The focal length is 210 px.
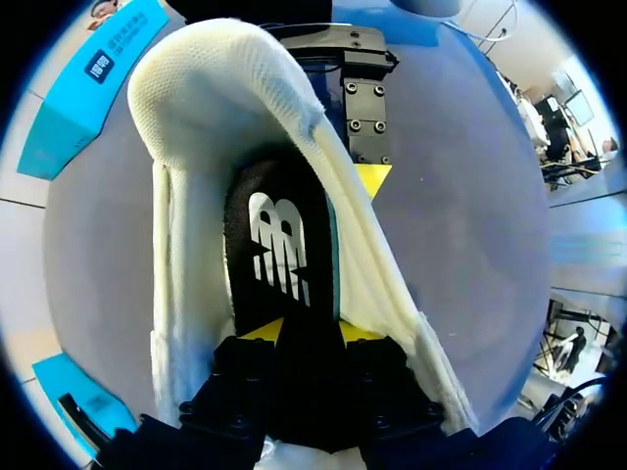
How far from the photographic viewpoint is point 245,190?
0.307 feet

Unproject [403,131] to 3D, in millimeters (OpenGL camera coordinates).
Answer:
(76, 90, -143)

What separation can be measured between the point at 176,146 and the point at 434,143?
18.3cm

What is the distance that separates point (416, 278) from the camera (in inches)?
5.42

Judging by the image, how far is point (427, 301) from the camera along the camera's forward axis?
0.137m

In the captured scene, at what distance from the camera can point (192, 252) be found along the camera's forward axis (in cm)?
6.9

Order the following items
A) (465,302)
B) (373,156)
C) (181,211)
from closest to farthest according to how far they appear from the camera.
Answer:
(181,211), (373,156), (465,302)

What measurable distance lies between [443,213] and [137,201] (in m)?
0.270

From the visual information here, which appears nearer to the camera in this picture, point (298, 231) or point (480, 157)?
point (298, 231)

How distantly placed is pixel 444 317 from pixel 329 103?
0.200m

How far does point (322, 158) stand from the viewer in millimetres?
51

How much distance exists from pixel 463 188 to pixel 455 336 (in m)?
0.130

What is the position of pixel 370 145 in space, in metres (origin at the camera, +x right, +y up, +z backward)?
(0.026, 0.042, -0.082)

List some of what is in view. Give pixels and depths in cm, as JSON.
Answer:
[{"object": "black insole", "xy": [278, 245], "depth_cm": 9.7}]

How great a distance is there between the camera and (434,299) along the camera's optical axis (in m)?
0.137

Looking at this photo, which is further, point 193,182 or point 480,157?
point 480,157

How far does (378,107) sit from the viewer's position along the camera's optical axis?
80 millimetres

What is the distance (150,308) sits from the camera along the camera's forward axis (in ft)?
0.456
